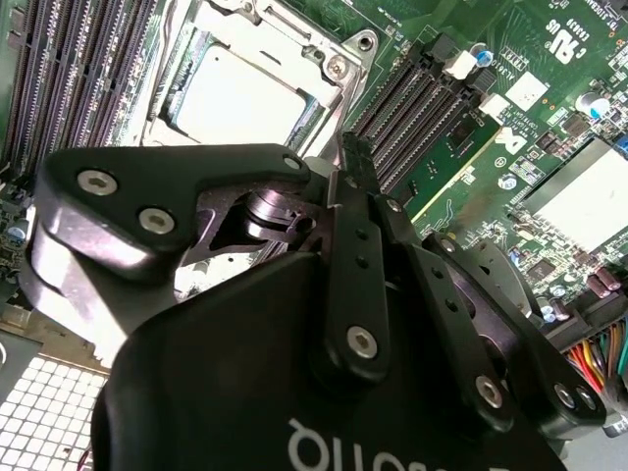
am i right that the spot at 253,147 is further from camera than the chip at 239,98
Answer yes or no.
no

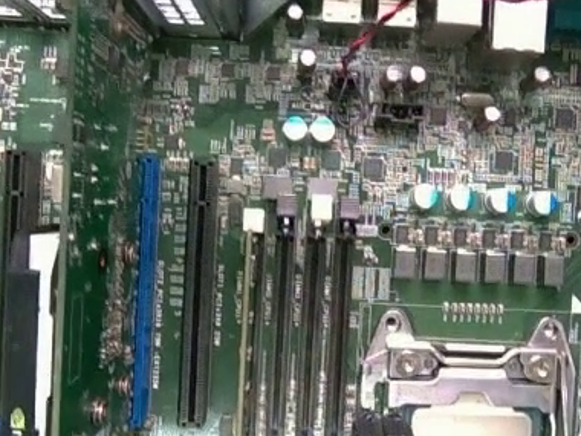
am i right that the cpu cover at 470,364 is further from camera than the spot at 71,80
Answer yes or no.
yes

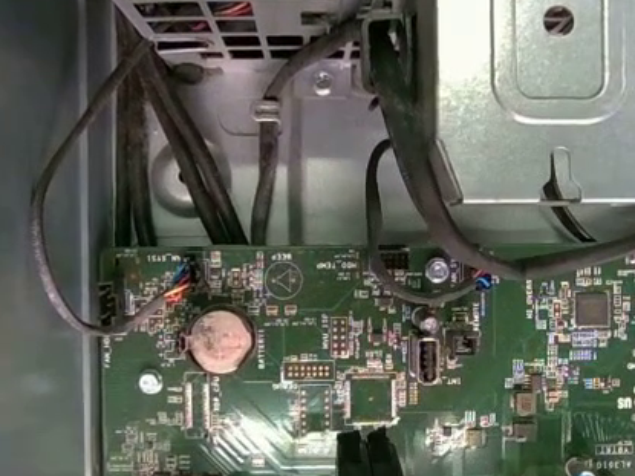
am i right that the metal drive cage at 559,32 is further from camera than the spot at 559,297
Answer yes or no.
no

